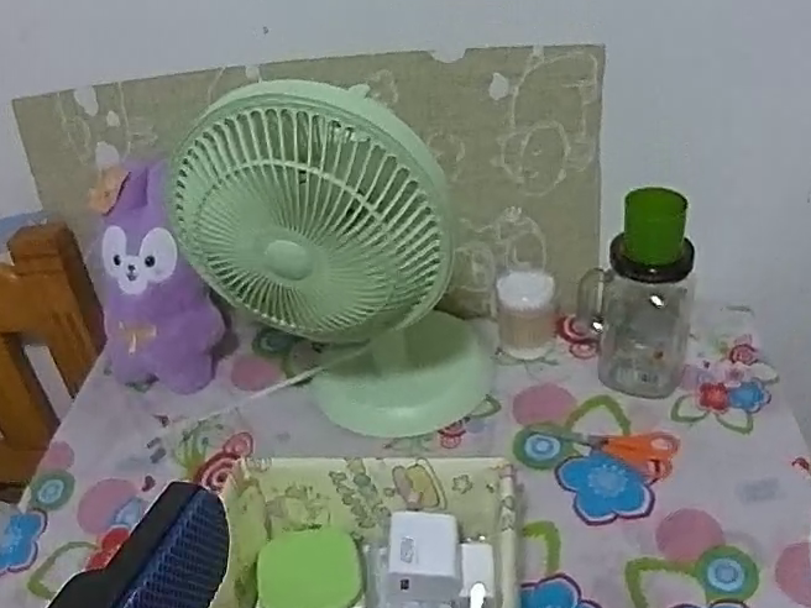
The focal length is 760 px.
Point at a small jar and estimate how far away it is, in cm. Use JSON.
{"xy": [527, 297], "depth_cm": 71.0}
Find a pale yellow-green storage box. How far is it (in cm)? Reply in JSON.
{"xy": [273, 492], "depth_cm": 51.2}
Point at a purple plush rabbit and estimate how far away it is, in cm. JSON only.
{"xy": [163, 324], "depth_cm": 67.3}
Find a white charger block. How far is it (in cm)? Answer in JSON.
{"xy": [424, 543], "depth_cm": 47.7}
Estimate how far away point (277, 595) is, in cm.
46.2
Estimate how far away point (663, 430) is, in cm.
65.2
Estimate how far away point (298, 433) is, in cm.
66.3
